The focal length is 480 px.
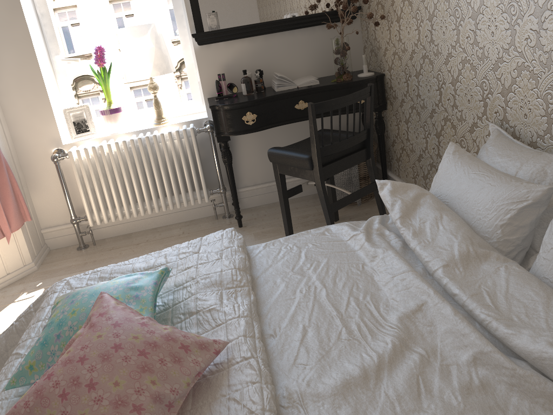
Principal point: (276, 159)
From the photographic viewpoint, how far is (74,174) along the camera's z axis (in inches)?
124

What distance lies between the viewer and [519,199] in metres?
1.38

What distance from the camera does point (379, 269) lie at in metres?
1.43

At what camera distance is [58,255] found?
3.13 metres

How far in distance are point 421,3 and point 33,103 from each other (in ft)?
7.77

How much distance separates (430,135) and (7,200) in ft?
7.98

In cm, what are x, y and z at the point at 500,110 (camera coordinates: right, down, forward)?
(87, -19, 186)

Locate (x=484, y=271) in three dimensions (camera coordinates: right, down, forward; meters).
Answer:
(0.55, 0.30, 1.26)

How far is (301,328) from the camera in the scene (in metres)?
1.25

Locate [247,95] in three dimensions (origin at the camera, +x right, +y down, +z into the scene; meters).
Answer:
(-0.18, -0.40, 3.00)

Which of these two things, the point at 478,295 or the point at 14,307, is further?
the point at 14,307

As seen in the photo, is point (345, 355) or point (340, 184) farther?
point (340, 184)

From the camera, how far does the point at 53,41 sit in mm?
3146

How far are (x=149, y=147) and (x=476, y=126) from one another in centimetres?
193

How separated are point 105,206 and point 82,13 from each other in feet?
4.21

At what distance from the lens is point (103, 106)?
331 centimetres

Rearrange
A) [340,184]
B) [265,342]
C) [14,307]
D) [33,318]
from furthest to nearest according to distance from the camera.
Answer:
[340,184] → [14,307] → [33,318] → [265,342]

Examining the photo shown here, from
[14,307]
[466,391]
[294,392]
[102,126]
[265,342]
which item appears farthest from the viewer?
[102,126]

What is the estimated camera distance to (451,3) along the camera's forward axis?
2.06 m

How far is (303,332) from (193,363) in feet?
1.05

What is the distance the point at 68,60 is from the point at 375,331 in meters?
2.76

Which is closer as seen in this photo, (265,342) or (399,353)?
(399,353)

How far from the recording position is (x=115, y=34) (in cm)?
321
